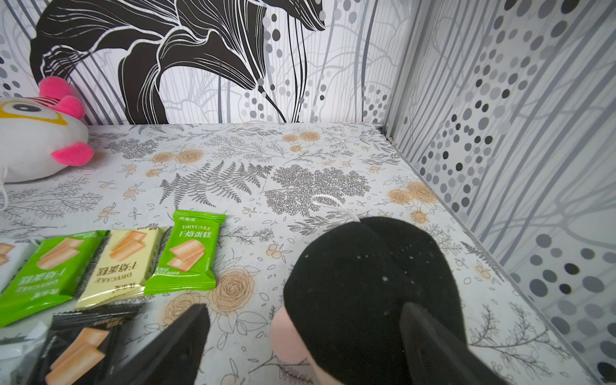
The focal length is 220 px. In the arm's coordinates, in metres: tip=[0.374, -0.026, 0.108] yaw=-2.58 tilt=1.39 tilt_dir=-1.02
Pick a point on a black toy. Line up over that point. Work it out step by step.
Black toy: pixel (366, 283)
Spot straight below the gripper: (299, 383)
Error right in the image ≈ 0.029 m
Error up in the image ≈ 0.014 m
Image right, in the arm's axes = (cos(yaw), sin(yaw)) = (cos(-2.58), sin(-2.58)) = (-0.846, -0.533)
Image up, in the arm's axes = (-sin(yaw), cos(yaw)) = (0.533, -0.846)
Move = error right * image right + error up * image up = 0.029 * (-0.846, -0.533) + 0.014 * (0.533, -0.846) = (-0.017, -0.027) m
Goal = tip + move = (0.374, -0.026) + (-0.017, -0.027) = (0.357, -0.053) m
Distance to move = sqrt((-0.017)^2 + (-0.027)^2) = 0.032 m
Lined up already (within 0.02 m)? 0.032 >= 0.02, so no
